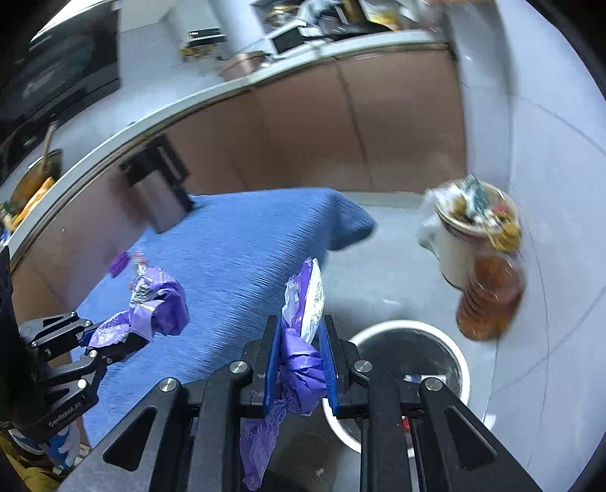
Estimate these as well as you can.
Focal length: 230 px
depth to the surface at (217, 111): 78.1 cm.
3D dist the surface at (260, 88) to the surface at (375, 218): 84.6 cm.
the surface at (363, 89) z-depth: 69.7 cm.
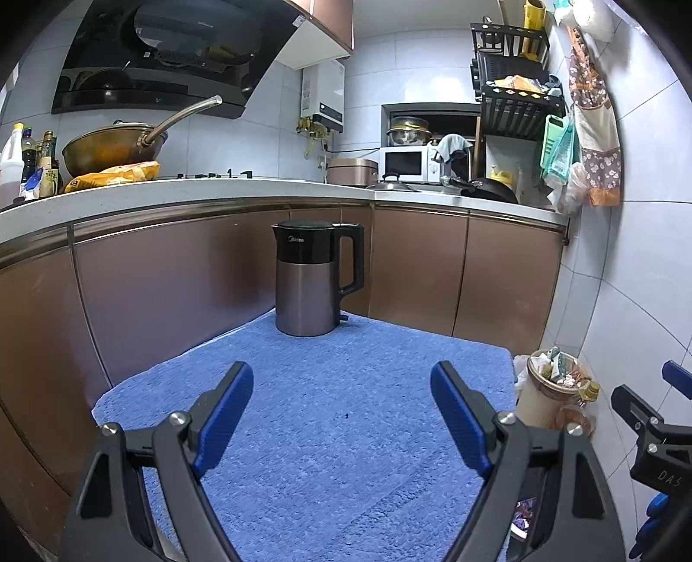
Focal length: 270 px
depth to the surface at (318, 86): 127.3 cm.
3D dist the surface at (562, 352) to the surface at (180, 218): 131.2 cm.
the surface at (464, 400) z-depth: 8.3 cm.
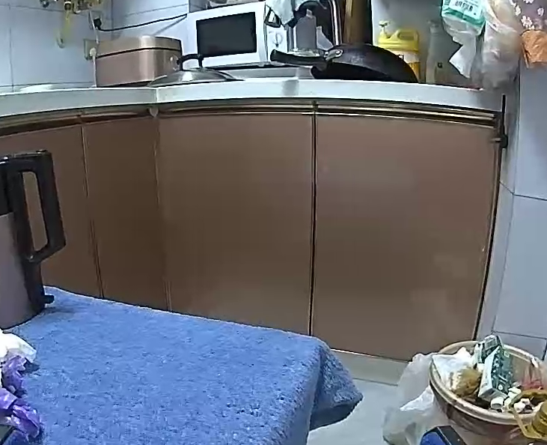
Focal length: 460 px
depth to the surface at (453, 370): 80.6 cm.
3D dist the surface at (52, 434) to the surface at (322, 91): 94.8 cm.
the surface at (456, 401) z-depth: 70.6 cm.
